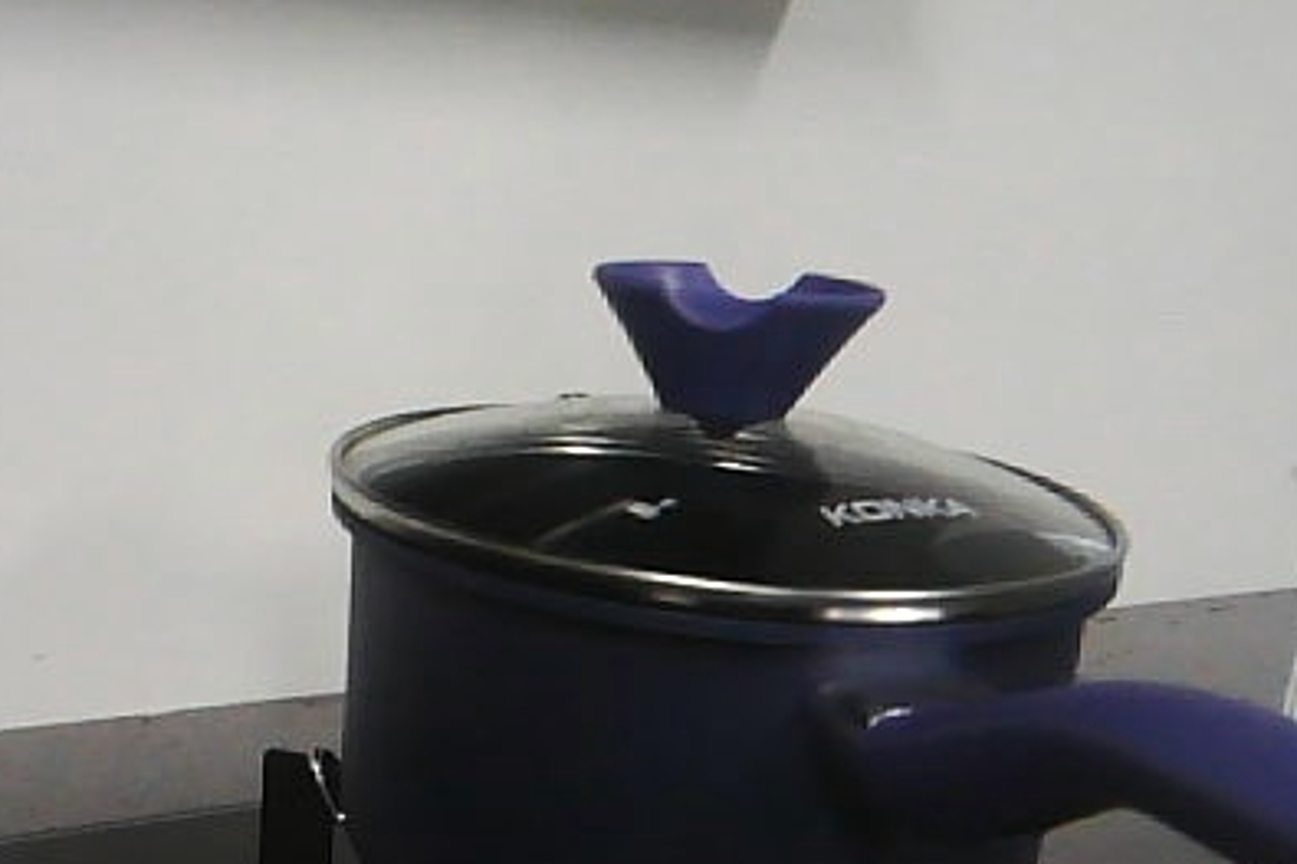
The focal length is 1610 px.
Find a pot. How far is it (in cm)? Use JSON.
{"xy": [658, 767], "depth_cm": 29.4}
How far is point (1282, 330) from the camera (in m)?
0.804
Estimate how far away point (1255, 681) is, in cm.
70.2
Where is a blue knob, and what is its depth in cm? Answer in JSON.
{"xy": [740, 340], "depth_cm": 32.9}
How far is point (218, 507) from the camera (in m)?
0.586
